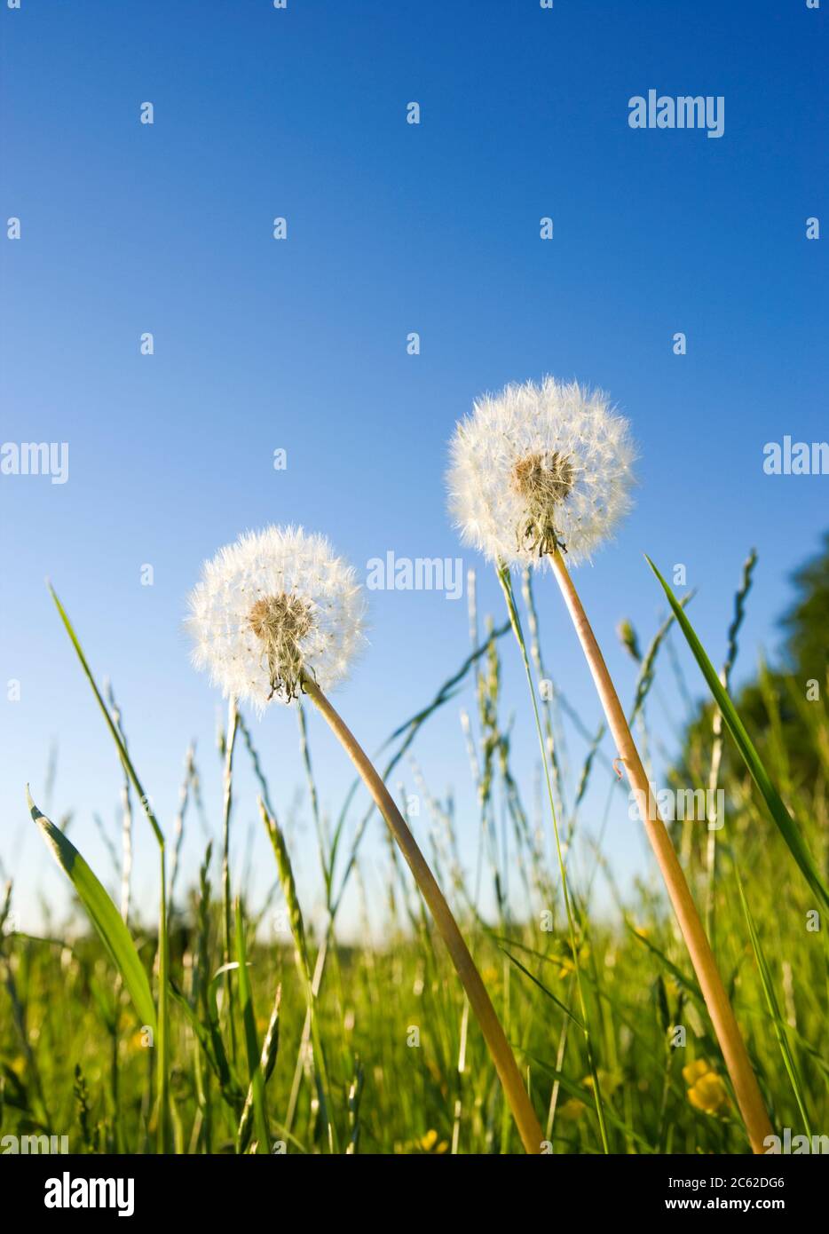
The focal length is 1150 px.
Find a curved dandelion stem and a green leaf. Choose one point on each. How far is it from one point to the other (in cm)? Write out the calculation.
Curved dandelion stem: at (674, 876), depth ≈ 28.3 cm
Green leaf: at (100, 916), depth ≈ 26.9 cm
Gap across the image ≈ 13.7 cm
Depth gap = 28.3 - 26.9 = 1.4 cm
Total distance = √(gap across the image² + depth gap²) = √(13.7² + 1.4²) = 13.8 cm
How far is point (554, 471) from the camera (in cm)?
36.1
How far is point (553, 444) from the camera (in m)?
0.362
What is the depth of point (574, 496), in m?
0.363
